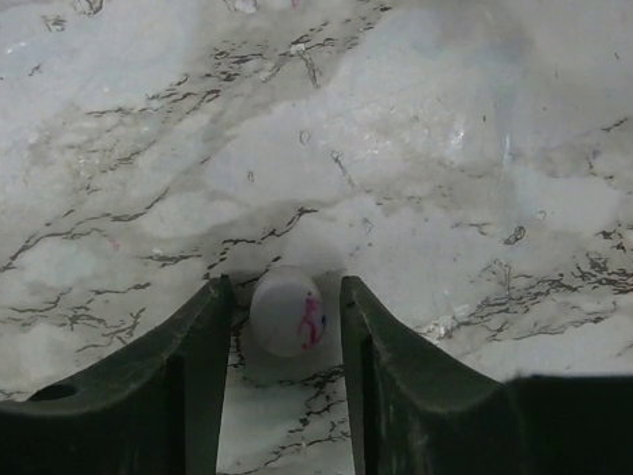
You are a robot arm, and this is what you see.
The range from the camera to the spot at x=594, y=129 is 0.159 metres.
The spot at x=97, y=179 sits 0.148 metres from the camera.
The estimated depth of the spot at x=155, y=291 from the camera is 0.153 metres.
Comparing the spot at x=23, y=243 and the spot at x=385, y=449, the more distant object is the spot at x=23, y=243.
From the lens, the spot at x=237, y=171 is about 0.151 metres away.
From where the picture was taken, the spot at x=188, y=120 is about 0.148 metres away.
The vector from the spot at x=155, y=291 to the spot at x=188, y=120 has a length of 0.050 metres.
